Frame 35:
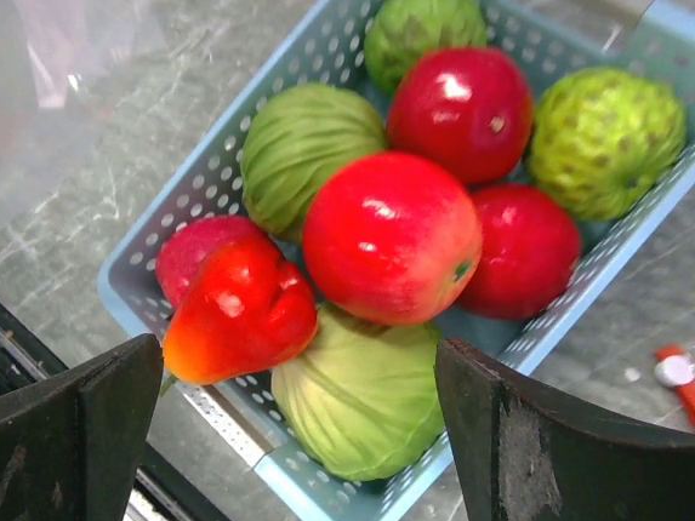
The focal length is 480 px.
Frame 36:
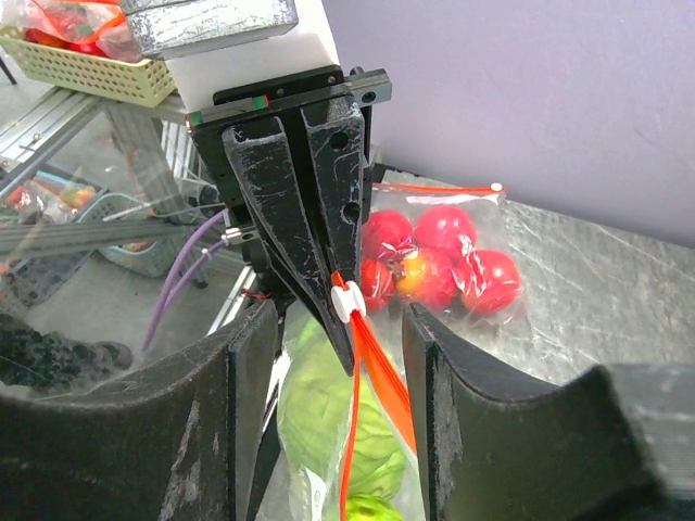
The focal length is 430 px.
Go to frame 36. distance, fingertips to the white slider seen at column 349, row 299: 0.03 m.
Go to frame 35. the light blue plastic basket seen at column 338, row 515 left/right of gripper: Right.
